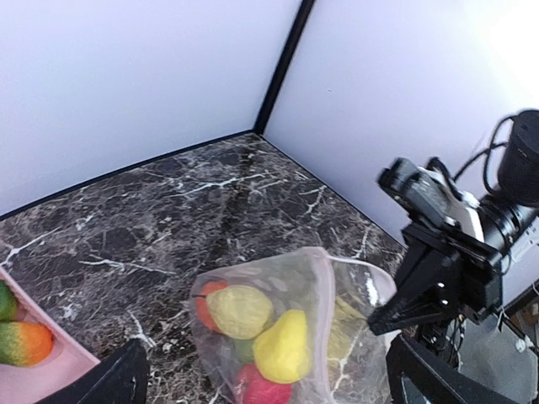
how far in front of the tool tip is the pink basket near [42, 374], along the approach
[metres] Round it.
Looks like 0.08 m.

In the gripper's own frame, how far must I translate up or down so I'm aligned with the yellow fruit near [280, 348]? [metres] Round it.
Move the gripper 0.18 m down.

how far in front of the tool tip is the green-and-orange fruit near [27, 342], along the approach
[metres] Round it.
Looks like 0.09 m.

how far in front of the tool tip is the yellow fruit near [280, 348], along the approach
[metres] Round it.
Looks like 0.14 m.

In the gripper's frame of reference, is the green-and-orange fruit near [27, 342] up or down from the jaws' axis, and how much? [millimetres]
Move 175 mm down.

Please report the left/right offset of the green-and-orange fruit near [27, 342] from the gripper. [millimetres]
Probably 298 mm left.

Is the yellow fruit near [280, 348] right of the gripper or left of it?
Going by the photo, right.

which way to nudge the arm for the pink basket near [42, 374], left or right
Left, judging by the image.

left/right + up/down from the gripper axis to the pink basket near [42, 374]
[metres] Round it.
You'd move 0.30 m left and 0.23 m down.

